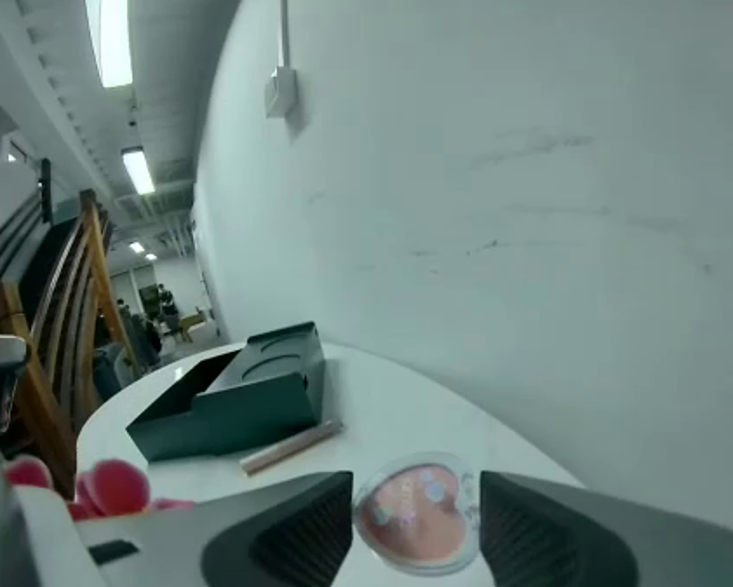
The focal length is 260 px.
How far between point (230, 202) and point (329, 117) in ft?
3.401

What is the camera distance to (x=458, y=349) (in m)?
0.319

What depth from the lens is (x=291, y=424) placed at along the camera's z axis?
0.284m

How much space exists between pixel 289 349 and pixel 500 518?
0.387m

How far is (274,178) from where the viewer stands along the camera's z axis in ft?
2.352

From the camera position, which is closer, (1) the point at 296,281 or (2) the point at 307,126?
(2) the point at 307,126

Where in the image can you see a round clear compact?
(416, 518)

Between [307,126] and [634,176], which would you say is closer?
[634,176]

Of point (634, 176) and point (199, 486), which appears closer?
point (634, 176)

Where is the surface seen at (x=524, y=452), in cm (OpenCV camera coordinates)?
(14.3, 14.2, 18.3)

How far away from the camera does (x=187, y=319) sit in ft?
15.722

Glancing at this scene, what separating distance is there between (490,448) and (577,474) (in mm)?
124

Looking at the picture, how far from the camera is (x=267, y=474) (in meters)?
0.232

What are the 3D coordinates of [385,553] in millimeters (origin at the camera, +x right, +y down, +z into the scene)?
(3, 101, 73)

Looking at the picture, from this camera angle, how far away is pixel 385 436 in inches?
10.13

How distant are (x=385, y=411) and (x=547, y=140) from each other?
0.336 m

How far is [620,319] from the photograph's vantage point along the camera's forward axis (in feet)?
0.521

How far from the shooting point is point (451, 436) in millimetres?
232
